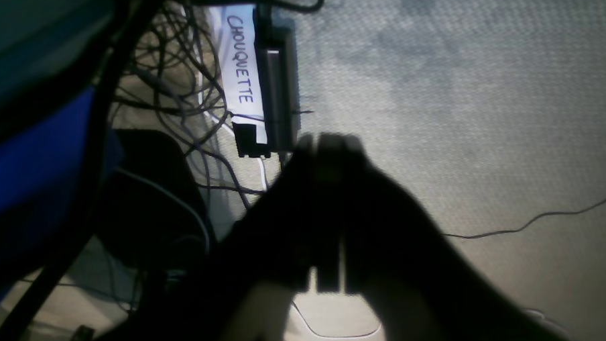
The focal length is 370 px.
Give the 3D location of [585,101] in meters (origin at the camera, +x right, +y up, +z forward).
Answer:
(0.465, 0.113, 0.570)

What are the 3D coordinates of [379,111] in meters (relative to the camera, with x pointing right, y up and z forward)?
(0.131, 0.100, 0.622)

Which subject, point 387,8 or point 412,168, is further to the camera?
point 412,168

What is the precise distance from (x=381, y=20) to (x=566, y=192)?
50.2 centimetres

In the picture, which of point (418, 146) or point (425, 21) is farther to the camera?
point (418, 146)

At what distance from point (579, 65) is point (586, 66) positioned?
12 mm

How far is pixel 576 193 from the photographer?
2.224 feet

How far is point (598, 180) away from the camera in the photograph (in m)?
0.656

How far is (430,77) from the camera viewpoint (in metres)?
0.578

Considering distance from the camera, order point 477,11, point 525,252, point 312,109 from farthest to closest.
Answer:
point 525,252 > point 312,109 > point 477,11

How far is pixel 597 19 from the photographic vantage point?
19.58 inches

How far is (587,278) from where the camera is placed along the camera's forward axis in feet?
2.677

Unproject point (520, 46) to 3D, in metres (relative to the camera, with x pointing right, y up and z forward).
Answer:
(0.328, 0.186, 0.533)

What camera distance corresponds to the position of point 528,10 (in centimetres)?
50.2

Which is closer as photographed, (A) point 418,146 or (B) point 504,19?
(B) point 504,19

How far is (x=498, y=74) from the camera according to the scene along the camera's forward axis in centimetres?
56.2

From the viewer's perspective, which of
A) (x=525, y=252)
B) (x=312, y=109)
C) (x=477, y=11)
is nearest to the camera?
(x=477, y=11)

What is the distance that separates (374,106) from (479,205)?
0.317 meters

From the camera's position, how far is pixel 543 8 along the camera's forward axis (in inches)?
19.63

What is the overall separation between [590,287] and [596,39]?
0.640 meters

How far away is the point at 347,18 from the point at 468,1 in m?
0.171

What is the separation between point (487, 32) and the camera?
528 mm

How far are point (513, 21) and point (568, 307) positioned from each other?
782 mm
